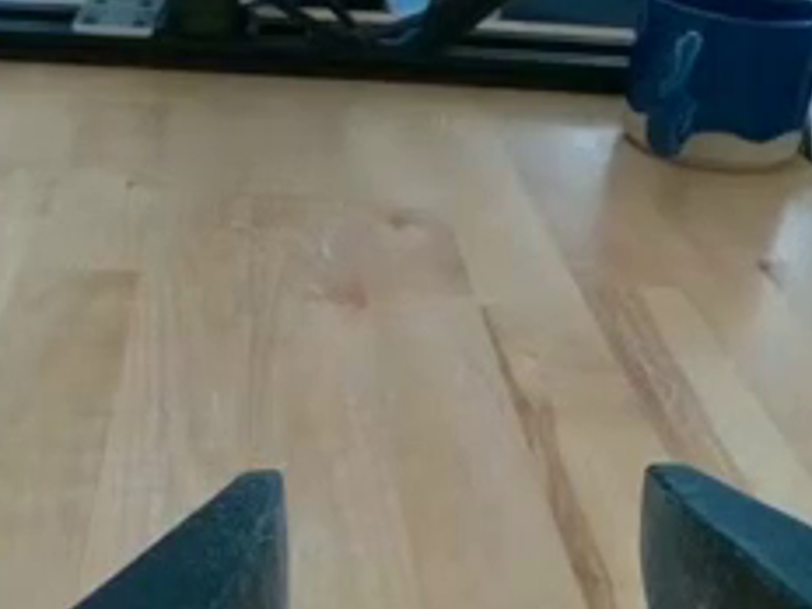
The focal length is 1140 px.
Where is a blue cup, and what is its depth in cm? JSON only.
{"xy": [729, 54], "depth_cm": 59.8}
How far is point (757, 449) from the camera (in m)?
0.383
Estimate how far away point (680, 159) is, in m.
0.631
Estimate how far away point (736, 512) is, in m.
0.093
